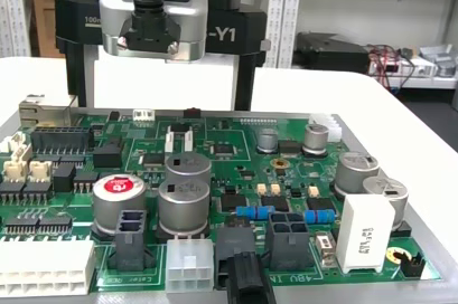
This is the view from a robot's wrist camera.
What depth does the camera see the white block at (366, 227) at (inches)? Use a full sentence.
From the viewpoint of this photo, the white block at (366, 227) is 5.6 inches away.

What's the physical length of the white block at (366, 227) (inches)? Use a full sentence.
The estimate for the length of the white block at (366, 227) is 1.0 inches.

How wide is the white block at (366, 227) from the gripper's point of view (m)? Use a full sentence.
In reality, the white block at (366, 227) is 0.016 meters wide.

